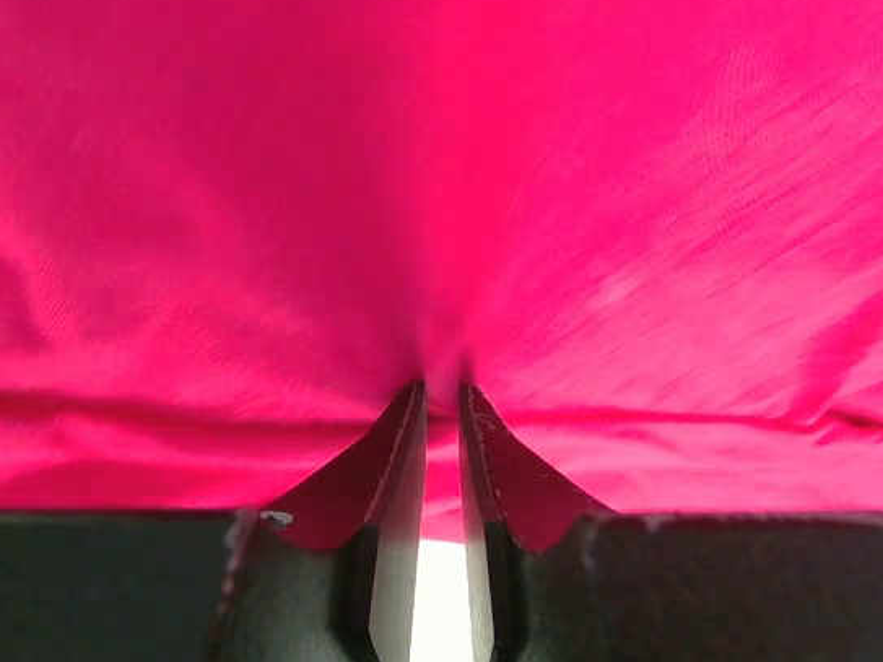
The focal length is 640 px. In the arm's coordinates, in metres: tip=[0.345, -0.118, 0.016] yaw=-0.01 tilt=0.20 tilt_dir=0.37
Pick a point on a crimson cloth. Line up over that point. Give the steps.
Crimson cloth: pixel (256, 174)
Going straight down, the gripper lands at: (435, 379)
Error right in the image ≈ -0.030 m
Error up in the image ≈ 0.060 m
Image right, in the arm's axes = (cos(yaw), sin(yaw)) = (cos(-0.01), sin(-0.01)) = (1.000, -0.010)
Image up, in the arm's axes = (-sin(yaw), cos(yaw)) = (0.010, 1.000)
Move = error right × image right + error up × image up = -0.030 × (1.000, -0.010) + 0.060 × (0.010, 1.000) = (-0.029, 0.060) m
New position = tip + move = (0.345, -0.118) + (-0.029, 0.060) = (0.316, -0.058) m
Length of the move = √((-0.029)² + 0.060²) = 0.067 m
Lined up before the move (within 0.02 m)? 0.067 ≥ 0.02, so no
